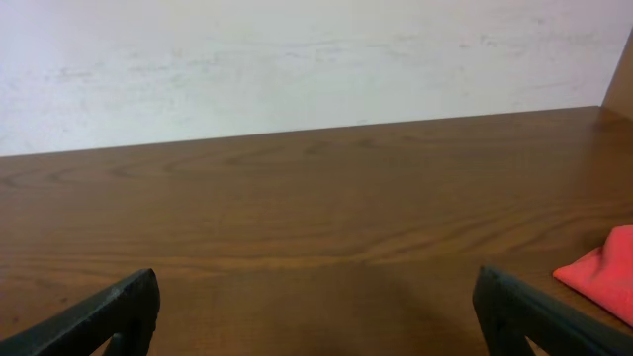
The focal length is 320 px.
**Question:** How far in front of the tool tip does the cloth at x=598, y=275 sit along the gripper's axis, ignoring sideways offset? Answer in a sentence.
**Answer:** To be level with the cloth at x=598, y=275, the gripper must still advance 13.5 cm.

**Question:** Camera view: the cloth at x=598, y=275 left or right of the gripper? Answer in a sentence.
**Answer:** The lateral correction needed for the cloth at x=598, y=275 is to the right.

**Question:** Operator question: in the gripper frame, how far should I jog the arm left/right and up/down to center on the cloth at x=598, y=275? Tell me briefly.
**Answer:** Shift 23.4 cm to the right and 11.2 cm down.

